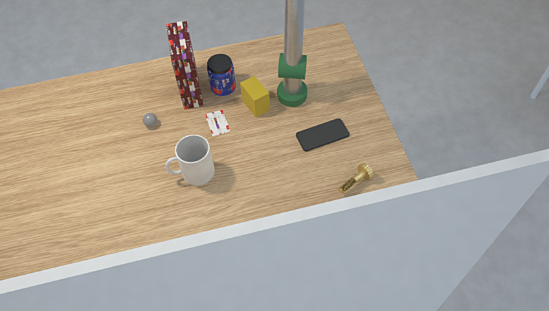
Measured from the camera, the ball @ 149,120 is 1.49 m away.
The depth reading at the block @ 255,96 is 1.48 m.
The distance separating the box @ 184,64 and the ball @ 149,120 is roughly 0.21 m.
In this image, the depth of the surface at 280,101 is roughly 1.56 m.
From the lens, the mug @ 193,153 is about 1.43 m away.
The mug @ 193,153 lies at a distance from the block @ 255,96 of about 0.24 m.
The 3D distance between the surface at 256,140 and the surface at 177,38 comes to 0.36 m.
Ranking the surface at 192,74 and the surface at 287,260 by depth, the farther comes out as the surface at 192,74.
